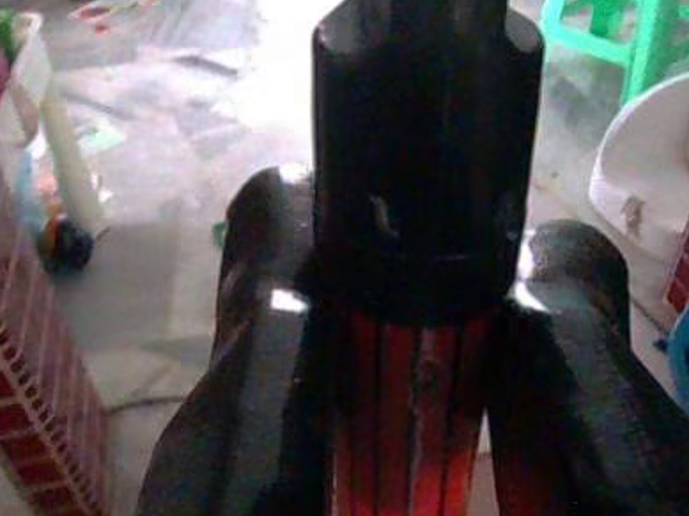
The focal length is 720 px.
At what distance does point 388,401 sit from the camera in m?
0.086

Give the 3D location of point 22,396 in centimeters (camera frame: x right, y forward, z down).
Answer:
(-31.2, 70.7, 13.4)

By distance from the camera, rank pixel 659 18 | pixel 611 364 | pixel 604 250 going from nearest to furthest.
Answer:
1. pixel 611 364
2. pixel 604 250
3. pixel 659 18

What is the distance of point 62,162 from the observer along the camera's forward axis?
1194 mm

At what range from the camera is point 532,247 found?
89mm

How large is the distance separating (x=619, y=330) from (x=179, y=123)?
157.8 centimetres

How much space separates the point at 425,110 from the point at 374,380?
3.5 centimetres

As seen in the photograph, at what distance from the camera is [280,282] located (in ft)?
0.266

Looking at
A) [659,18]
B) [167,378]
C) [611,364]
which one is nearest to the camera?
[611,364]

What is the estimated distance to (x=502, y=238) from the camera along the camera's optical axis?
0.241ft

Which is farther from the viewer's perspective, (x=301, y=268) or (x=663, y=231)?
(x=663, y=231)

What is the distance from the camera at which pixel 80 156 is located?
1.222 metres

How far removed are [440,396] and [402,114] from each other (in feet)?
0.118

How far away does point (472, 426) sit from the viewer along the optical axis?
0.092 m

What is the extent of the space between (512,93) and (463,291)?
2.1 cm

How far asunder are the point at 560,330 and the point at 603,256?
22 mm

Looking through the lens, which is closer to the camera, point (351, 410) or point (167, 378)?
point (351, 410)

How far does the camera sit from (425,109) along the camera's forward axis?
64 millimetres

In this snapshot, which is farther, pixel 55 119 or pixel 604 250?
pixel 55 119

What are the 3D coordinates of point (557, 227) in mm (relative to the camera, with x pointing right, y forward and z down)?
(28, 94, -4)

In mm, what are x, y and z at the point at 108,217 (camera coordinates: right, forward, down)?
(-433, 1339, -75)

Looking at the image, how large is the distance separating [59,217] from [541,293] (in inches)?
54.03

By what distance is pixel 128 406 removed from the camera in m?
1.021
